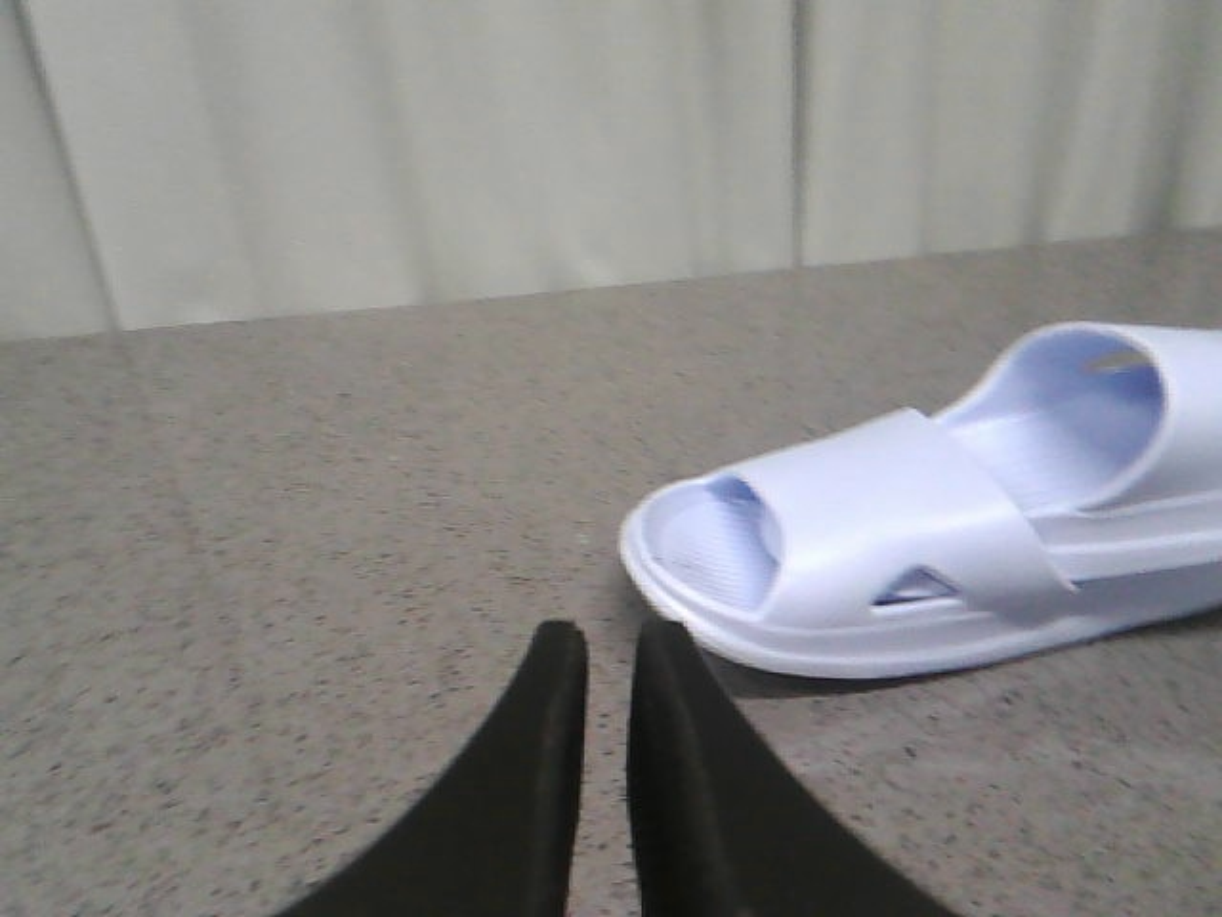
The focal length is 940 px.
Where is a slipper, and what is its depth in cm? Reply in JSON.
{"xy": [1037, 516], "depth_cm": 30.1}
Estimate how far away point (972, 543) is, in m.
0.296
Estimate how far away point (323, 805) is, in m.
0.277
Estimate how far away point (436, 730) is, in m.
0.300
